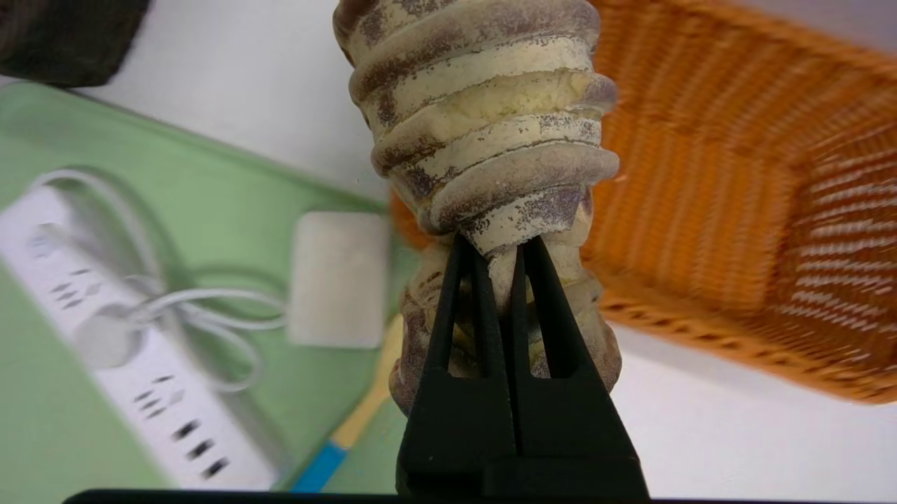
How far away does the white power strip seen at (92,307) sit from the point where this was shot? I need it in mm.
271 millimeters.
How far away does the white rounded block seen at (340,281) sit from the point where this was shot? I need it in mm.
284 millimeters.
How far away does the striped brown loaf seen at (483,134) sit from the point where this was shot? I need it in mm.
94 millimeters.
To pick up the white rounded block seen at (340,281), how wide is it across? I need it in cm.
6 centimeters.
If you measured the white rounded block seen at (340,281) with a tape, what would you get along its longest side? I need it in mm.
85 millimeters.
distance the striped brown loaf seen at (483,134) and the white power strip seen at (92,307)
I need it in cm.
29 centimeters.
